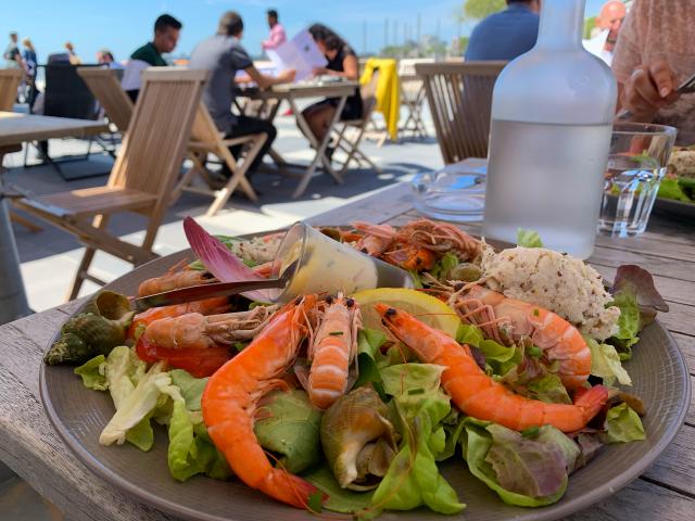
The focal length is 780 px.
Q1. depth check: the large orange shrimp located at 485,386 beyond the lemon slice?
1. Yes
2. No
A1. 2. No

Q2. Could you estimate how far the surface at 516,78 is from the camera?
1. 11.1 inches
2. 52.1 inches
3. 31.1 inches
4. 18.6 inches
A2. 4. 18.6 inches

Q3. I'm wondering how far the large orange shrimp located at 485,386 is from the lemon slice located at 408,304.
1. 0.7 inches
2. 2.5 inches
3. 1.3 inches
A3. 2. 2.5 inches

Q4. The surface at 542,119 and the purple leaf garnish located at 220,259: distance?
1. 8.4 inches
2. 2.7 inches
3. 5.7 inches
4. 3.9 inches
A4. 1. 8.4 inches

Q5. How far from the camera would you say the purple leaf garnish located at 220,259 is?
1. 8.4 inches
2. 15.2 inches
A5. 2. 15.2 inches

